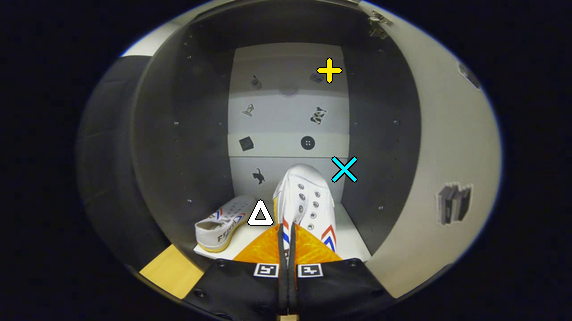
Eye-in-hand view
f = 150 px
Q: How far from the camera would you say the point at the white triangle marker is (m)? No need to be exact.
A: 0.39 meters
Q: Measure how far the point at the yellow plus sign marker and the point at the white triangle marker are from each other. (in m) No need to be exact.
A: 0.53 meters
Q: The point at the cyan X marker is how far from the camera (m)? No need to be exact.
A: 0.42 meters
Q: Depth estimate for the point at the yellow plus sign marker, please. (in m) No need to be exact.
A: 0.34 meters
